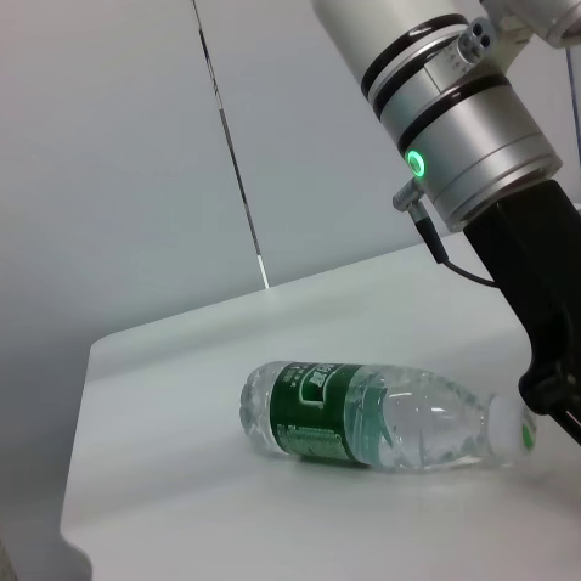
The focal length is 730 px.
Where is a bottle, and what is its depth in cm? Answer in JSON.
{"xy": [387, 417], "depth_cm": 41.4}
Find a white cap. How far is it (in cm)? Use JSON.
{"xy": [512, 428], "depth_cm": 38.4}
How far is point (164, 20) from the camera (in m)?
0.778
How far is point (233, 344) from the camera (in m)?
0.710
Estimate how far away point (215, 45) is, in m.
0.794
